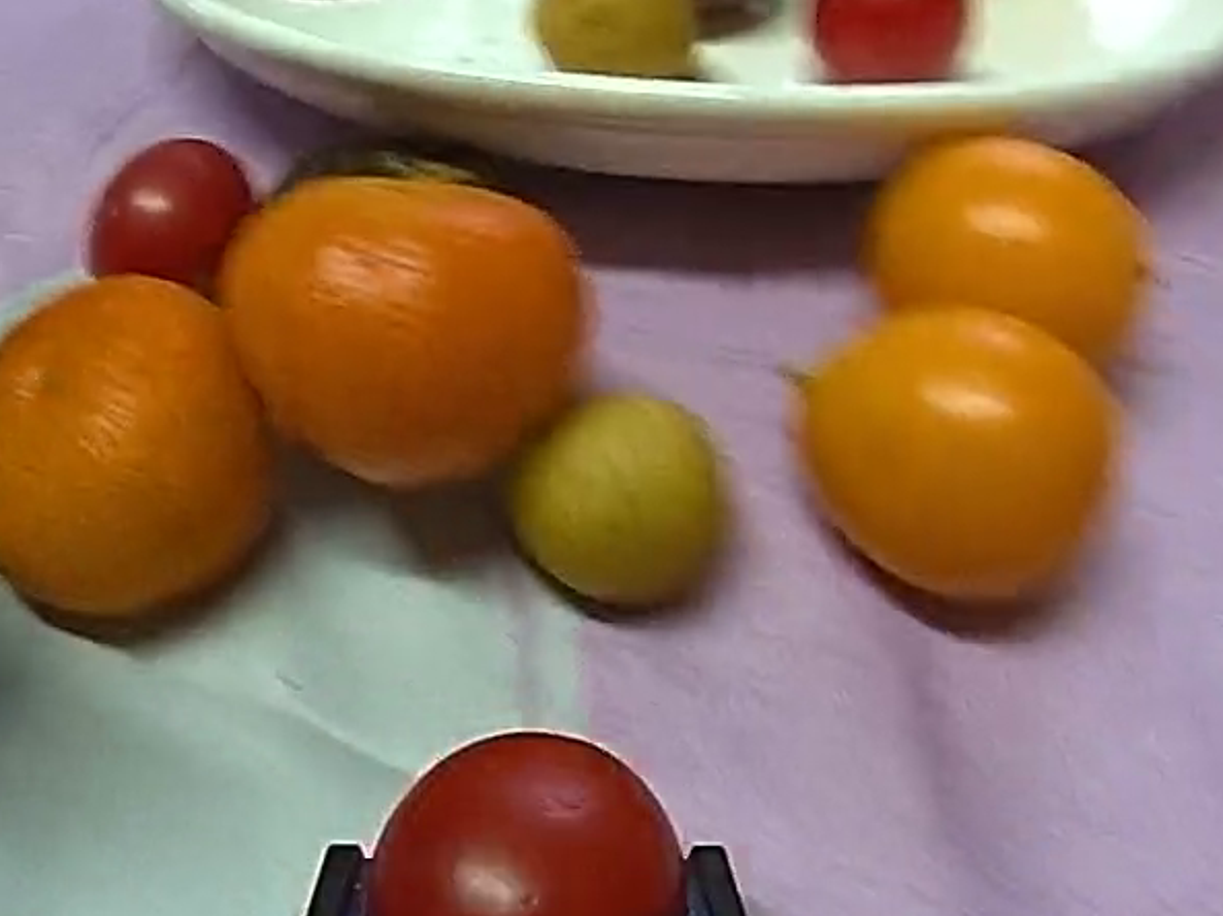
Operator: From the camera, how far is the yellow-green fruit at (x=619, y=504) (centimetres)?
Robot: Its depth is about 14.3 cm.
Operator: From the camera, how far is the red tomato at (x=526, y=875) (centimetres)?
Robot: Its depth is about 10.7 cm.
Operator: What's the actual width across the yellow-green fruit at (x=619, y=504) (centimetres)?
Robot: roughly 2.5 cm
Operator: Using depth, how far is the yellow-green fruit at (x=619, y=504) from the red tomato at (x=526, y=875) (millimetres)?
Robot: My estimate is 51 mm.
